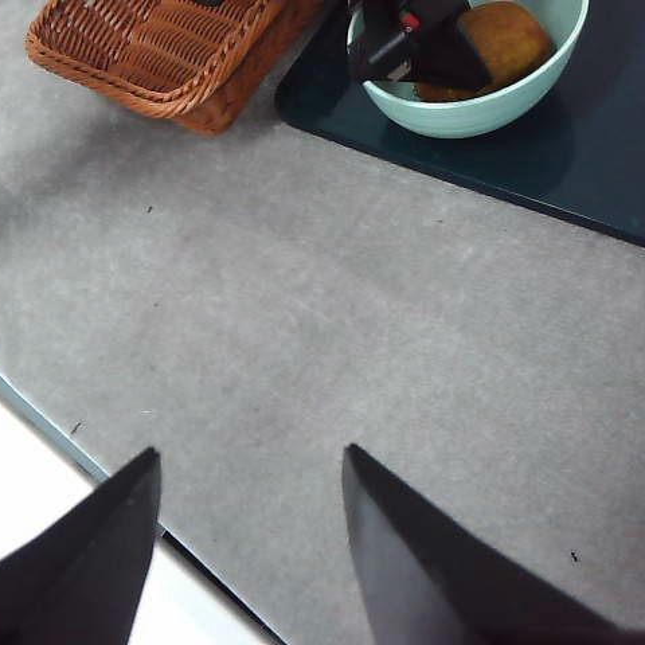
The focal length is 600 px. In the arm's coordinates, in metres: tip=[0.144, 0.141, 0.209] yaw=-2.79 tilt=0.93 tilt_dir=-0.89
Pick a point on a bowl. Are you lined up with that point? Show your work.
Bowl: at (472, 117)
Where the gripper would land if lowered vertically: (412, 566)
Offset right in the image ~ 0.063 m
Offset up in the image ~ 0.203 m
Image right, in the arm's axes = (cos(yaw), sin(yaw)) = (cos(-2.79), sin(-2.79)) = (-0.939, -0.344)
Image up, in the arm's axes = (-sin(yaw), cos(yaw)) = (0.344, -0.939)
Move = offset right * image right + offset up * image up = 0.063 * (-0.939, -0.344) + 0.203 * (0.344, -0.939) = (0.011, -0.212) m
Goal = tip + move = (0.144, 0.141) + (0.011, -0.212) = (0.155, -0.071) m
Length of the move = sqrt(0.011**2 + (-0.212)**2) = 0.212 m
Lined up (within 0.02 m)? 0.212 >= 0.02, so no
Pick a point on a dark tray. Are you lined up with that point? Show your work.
Dark tray: at (582, 160)
Where the gripper would land if lowered vertically: (412, 566)
Offset right in the image ~ 0.112 m
Offset up in the image ~ 0.195 m
Image right, in the arm's axes = (cos(yaw), sin(yaw)) = (cos(-2.79), sin(-2.79)) = (-0.939, -0.344)
Image up, in the arm's axes = (-sin(yaw), cos(yaw)) = (0.344, -0.939)
Move = offset right * image right + offset up * image up = 0.112 * (-0.939, -0.344) + 0.195 * (0.344, -0.939) = (-0.038, -0.222) m
Goal = tip + move = (0.144, 0.141) + (-0.038, -0.222) = (0.106, -0.081) m
Length of the move = sqrt((-0.038)**2 + (-0.222)**2) = 0.225 m
Lined up (within 0.02 m)? 0.225 >= 0.02, so no
